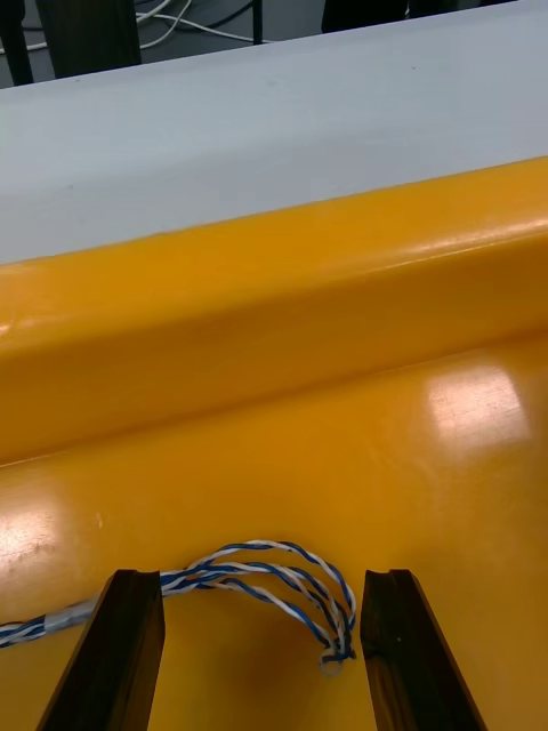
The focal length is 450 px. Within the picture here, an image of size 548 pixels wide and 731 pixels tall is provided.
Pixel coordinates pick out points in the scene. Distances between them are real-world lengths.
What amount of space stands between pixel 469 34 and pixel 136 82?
0.14 metres

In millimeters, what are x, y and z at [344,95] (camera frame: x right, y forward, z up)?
(31, 173, 105)

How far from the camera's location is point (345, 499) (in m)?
0.13

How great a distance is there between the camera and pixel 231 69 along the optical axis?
17.6 centimetres

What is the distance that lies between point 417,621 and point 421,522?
4.1cm

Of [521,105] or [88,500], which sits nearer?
[88,500]

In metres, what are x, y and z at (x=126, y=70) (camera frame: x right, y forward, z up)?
(-0.054, 0.175, 0.116)

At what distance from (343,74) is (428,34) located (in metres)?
0.04

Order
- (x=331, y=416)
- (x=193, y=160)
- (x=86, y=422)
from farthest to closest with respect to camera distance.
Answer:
(x=193, y=160) > (x=331, y=416) > (x=86, y=422)

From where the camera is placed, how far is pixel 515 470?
129mm

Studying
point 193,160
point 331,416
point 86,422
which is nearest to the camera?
point 86,422

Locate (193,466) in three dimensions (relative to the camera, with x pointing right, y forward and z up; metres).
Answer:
(-0.020, 0.127, -0.029)

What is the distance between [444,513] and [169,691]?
0.282ft

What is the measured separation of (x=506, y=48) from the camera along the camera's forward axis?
0.599 feet

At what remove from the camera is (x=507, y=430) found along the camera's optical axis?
133 mm

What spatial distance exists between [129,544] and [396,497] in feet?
0.24

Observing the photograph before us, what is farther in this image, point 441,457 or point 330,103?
point 330,103

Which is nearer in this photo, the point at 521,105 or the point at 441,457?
the point at 441,457

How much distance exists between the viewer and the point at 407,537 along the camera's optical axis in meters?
0.12

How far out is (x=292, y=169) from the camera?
16.2cm

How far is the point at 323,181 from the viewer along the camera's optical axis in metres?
0.16

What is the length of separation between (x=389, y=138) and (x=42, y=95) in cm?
13.3

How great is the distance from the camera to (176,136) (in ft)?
0.54
